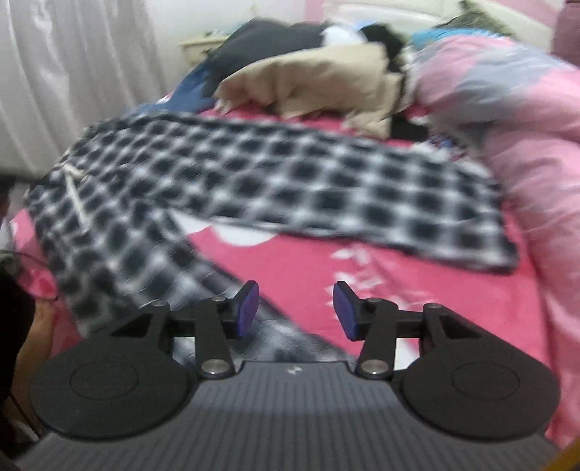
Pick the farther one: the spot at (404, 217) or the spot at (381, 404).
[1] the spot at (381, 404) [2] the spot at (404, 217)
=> [2]
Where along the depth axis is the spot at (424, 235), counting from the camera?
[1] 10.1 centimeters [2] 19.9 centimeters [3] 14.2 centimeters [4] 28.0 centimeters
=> [4]
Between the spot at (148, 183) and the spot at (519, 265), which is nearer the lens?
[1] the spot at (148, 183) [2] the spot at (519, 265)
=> [2]
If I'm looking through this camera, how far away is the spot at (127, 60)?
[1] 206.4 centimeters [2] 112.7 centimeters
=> [2]
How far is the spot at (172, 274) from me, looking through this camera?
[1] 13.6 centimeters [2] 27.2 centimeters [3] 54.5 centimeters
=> [2]
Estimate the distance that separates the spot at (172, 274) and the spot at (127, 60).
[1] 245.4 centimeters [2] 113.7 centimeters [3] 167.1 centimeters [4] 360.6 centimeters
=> [3]
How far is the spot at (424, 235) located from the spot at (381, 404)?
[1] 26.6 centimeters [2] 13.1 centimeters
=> [1]
